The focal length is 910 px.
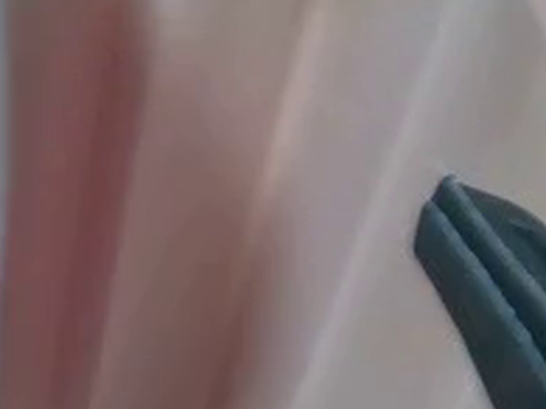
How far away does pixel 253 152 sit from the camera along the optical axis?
64.0 cm

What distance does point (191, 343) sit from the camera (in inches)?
28.39

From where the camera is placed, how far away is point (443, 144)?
603 mm

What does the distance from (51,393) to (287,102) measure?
0.351m

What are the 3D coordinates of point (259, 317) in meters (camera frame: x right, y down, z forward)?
(-0.012, 0.086, 0.695)

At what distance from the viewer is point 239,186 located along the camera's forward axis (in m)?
0.652

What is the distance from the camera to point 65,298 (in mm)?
731

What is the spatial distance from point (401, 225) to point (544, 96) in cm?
11.9

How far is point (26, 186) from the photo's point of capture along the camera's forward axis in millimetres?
695

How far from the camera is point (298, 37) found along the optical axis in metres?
0.598

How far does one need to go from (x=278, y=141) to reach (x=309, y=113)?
0.030m

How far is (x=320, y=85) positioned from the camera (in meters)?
0.607

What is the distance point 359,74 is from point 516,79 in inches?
3.45

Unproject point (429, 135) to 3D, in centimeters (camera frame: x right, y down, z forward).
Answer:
(9.1, -4.1, 60.3)

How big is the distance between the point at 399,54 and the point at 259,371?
10.55 inches

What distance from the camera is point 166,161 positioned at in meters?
0.659

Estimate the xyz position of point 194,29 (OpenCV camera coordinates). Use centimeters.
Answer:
(-5.3, -11.5, 61.3)

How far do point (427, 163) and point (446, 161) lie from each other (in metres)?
0.012
